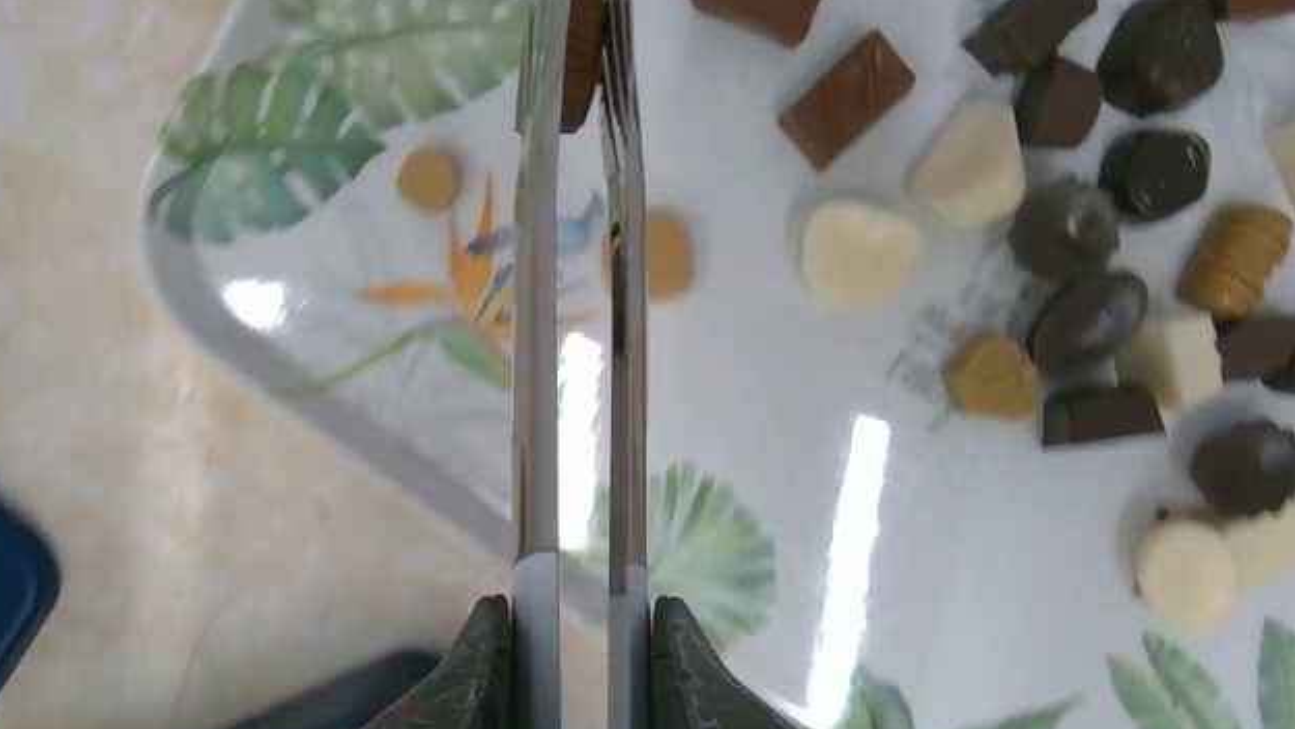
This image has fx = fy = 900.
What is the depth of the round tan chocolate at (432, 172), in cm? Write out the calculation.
Physical size ~ 2.0 cm
Edges: (420, 210), (441, 147)
Size in pixels = sqrt((441 - 420)**2 + (210 - 147)**2) = 66 px
Depth = focal length * physical size / size in pixels = 900 * 2.0 / 66 = 27.3 cm
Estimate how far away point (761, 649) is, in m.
0.307
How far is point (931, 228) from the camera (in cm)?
27.2
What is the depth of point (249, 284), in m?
0.292
